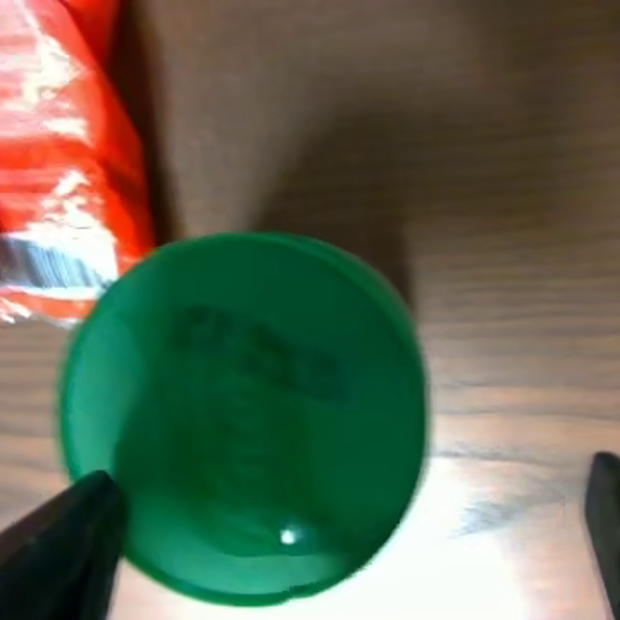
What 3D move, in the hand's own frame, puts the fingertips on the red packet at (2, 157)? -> left by 3.5in, up by 1.8in, forward by 3.0in
